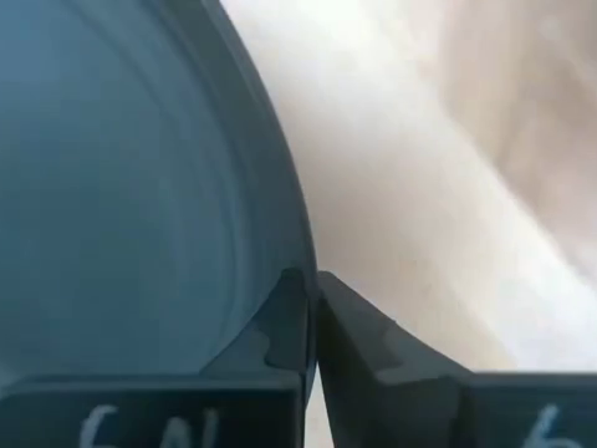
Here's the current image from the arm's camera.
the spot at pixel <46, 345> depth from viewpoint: 13.5 cm
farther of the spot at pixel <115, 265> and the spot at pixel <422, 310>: the spot at pixel <422, 310>
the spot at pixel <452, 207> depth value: 18.3 cm
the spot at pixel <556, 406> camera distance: 3.5 cm
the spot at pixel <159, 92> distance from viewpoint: 11.5 cm
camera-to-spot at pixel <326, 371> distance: 9.0 cm
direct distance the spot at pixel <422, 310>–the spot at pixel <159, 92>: 14.5 cm
